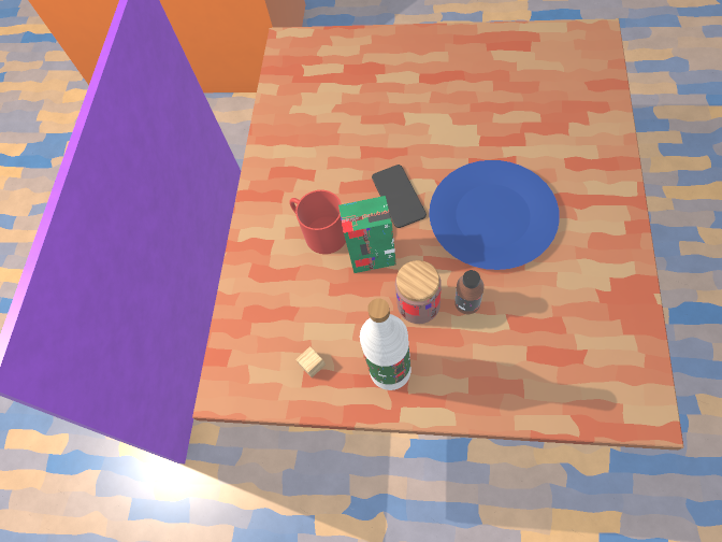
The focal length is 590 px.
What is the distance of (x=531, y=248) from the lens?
3.800 ft

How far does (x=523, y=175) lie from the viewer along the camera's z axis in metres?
1.23

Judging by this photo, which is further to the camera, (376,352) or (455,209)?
(455,209)

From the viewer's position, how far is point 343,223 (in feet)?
3.43

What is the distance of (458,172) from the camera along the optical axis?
1.25 meters

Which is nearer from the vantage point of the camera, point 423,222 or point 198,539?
point 423,222

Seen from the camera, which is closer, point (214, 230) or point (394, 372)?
point (394, 372)

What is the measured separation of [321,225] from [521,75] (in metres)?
0.59

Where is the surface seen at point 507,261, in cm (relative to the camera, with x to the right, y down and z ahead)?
(28.5, -1.8, 115.0)

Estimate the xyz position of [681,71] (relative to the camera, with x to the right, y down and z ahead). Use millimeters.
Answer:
(1159, -720, 2144)

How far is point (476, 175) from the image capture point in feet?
4.09

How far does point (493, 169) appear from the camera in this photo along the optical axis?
49.09 inches

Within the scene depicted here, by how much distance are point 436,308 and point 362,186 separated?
13.34 inches

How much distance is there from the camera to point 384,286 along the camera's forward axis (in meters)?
1.17

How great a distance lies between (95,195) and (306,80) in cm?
55.6

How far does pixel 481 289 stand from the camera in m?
1.05

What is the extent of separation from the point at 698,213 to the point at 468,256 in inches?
44.98
